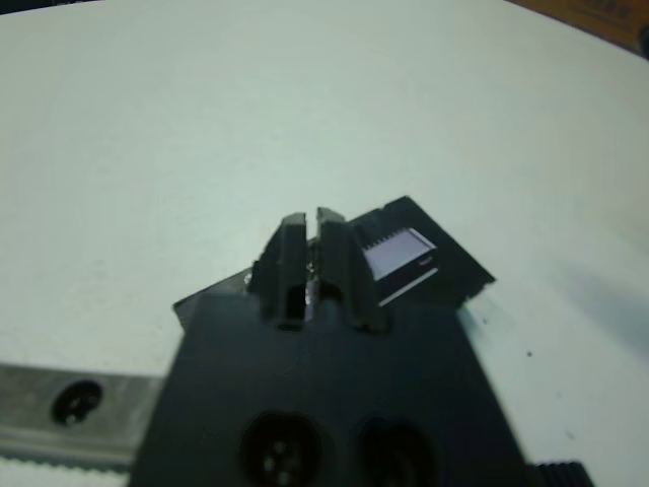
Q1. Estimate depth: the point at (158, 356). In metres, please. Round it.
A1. Roughly 0.12 m.

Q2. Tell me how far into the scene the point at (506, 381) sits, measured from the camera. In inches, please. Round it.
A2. Roughly 5 in.

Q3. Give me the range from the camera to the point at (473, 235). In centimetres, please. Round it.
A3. Roughly 17 cm.

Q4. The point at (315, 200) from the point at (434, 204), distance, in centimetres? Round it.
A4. Roughly 7 cm.

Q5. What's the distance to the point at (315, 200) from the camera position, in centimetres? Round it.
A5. Roughly 17 cm.

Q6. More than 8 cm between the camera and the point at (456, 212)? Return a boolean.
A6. True

